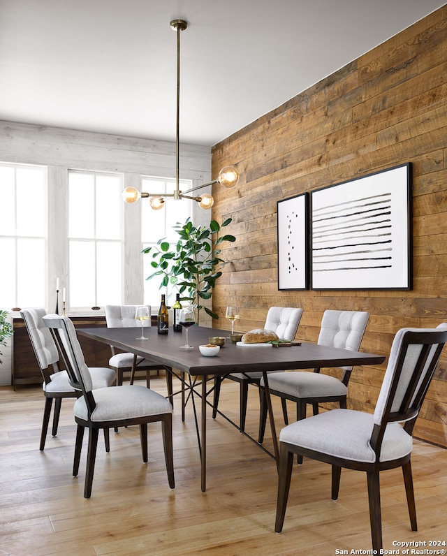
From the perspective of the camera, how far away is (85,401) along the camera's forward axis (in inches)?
103

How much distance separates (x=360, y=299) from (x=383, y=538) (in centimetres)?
235

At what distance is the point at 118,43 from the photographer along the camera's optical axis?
412 cm

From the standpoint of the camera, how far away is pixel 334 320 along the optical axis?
3.49 meters

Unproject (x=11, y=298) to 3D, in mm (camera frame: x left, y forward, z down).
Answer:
(2455, 6047, 239)

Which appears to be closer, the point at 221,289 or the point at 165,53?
the point at 165,53

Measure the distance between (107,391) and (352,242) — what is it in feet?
8.05

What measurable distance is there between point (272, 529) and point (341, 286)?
8.41 ft

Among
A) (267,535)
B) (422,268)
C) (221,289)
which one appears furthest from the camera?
(221,289)

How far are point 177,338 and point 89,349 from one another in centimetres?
256

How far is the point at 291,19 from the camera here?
3.78 metres

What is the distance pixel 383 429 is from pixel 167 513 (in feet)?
3.63

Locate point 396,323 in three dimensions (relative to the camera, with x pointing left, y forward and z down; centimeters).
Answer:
(-128, 387, 33)

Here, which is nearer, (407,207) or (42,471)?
(42,471)

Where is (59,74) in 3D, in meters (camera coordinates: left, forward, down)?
(1.48, 4.71, -1.84)

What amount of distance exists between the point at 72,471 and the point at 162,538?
38.3 inches

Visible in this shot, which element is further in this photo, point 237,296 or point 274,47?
point 237,296

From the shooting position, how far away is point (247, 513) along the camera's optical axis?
2.41 metres

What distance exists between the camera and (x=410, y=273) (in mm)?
3732

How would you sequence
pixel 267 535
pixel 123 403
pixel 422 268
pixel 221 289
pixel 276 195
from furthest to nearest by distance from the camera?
pixel 221 289, pixel 276 195, pixel 422 268, pixel 123 403, pixel 267 535

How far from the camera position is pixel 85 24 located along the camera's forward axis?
3844 mm

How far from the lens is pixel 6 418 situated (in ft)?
14.0

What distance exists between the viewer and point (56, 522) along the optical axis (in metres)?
2.32
